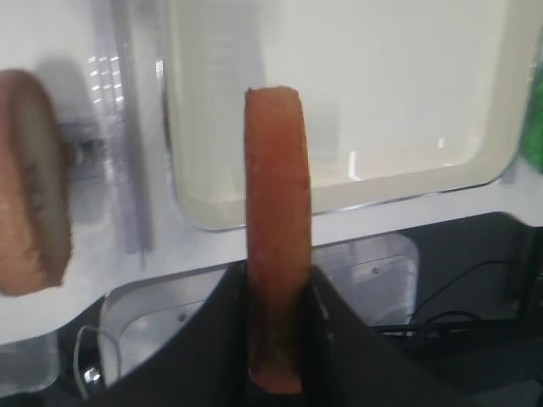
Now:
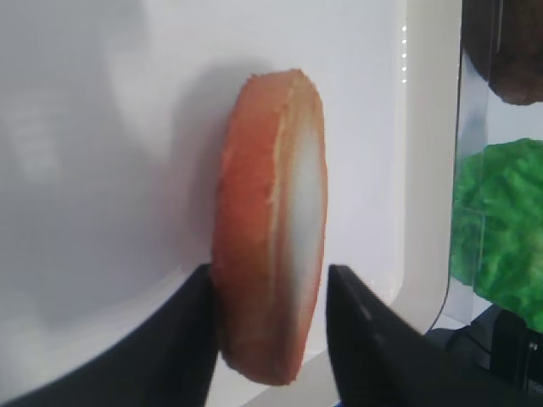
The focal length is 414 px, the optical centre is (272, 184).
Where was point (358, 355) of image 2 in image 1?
on the gripper
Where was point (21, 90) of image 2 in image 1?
out of view
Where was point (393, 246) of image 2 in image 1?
[472, 113]
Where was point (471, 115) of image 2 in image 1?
out of view
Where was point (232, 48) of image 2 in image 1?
out of view
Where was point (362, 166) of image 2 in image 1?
[453, 34]
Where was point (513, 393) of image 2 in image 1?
on the gripper
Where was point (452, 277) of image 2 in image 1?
[523, 154]
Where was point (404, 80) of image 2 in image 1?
out of view
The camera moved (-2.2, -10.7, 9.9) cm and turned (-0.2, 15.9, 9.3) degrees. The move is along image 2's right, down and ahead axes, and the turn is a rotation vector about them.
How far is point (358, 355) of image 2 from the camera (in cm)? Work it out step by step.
In image 1: it moves with the camera, so can't triangulate
Depth by eye ≈ 8.7 cm
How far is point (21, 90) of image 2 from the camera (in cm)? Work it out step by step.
In image 1: out of view, so can't triangulate
Depth by eye ≈ 11.6 cm
